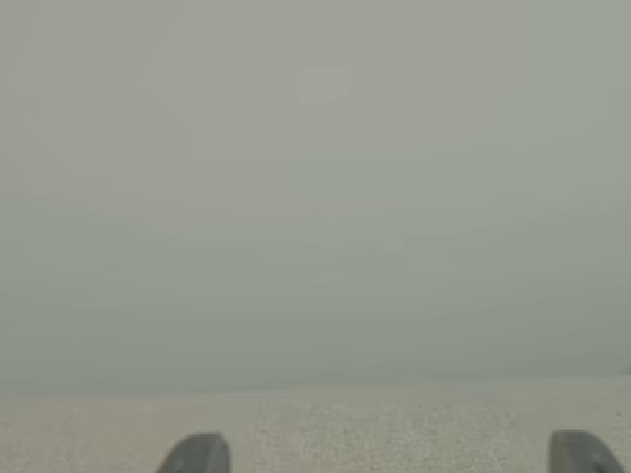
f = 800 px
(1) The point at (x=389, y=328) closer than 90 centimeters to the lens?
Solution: Yes.
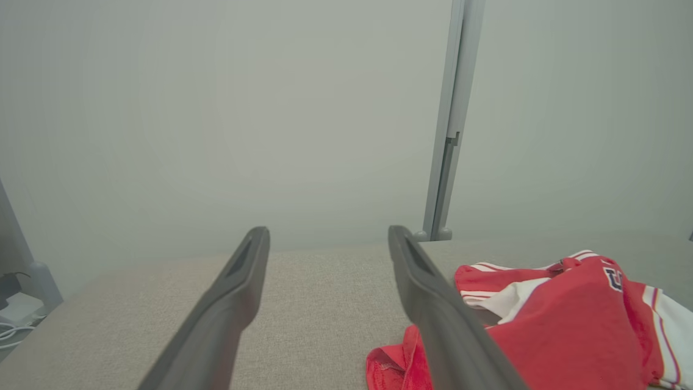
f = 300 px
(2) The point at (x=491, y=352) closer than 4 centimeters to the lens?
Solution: No.
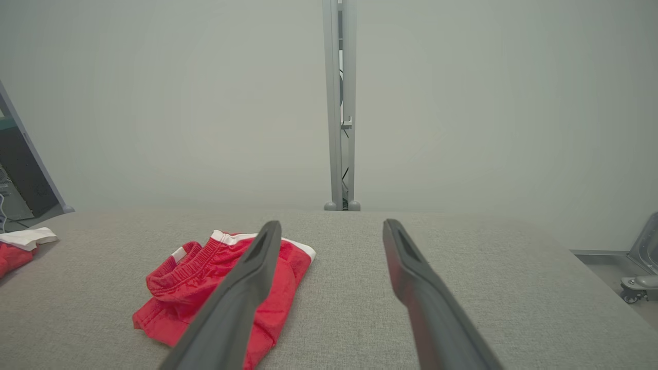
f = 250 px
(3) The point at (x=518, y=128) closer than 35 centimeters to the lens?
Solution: No.
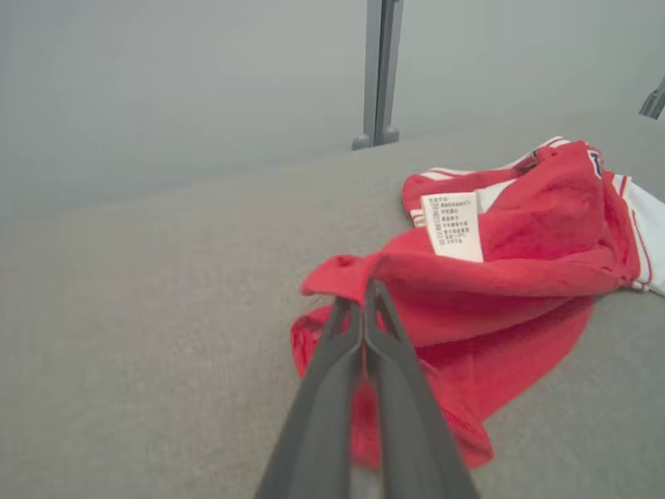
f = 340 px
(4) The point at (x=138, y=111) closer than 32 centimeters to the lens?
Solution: No.
